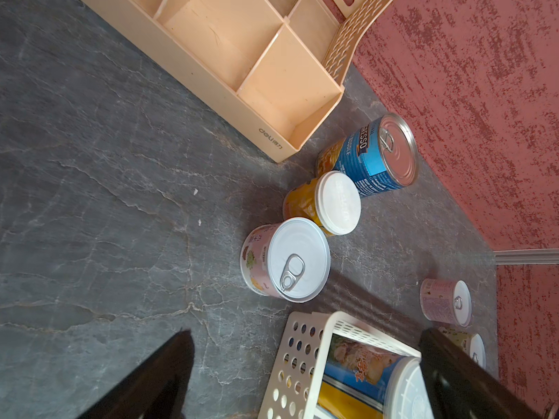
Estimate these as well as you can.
Find the true width of the small pink can at (445, 295). -> Approx. 0.095m.
Identify whichever of the dark can at (375, 154) and the small pink can at (445, 295) lies farther from the camera. -> The small pink can.
Between the dark can at (375, 154) and the small pink can at (445, 295), what's the distance? -> Approx. 0.318m.
